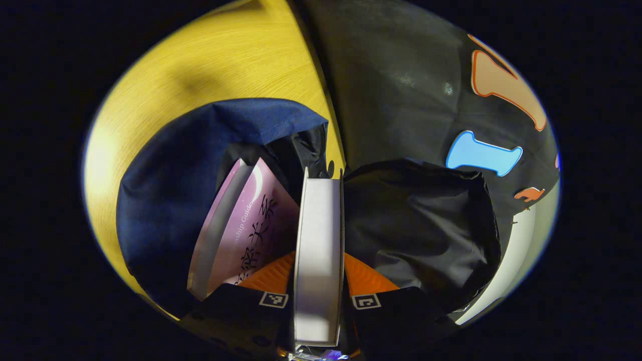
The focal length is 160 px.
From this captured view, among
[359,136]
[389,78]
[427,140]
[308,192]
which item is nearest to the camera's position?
[308,192]

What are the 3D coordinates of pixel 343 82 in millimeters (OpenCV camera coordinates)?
(50, -258, 293)

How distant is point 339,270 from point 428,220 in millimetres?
104

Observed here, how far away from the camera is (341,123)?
43.9 cm

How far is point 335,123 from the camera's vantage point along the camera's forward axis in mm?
446

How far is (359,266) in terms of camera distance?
10.7cm

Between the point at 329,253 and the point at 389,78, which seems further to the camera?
the point at 389,78

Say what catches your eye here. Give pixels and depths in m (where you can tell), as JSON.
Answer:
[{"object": "pink book", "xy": [246, 230]}, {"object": "white book", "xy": [318, 250], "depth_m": 0.109}]

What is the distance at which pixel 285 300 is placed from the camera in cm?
6.1

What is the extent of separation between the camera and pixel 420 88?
0.222 meters

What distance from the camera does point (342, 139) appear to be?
50.8cm

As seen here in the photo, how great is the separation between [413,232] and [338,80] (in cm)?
36.0

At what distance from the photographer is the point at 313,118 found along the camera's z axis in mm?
146

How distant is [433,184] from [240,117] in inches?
7.69

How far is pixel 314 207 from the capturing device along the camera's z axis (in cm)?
13.0

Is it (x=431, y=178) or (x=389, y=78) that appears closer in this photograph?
(x=431, y=178)

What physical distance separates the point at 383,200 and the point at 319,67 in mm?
357

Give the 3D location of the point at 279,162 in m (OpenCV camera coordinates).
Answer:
(-0.053, -0.030, 0.197)
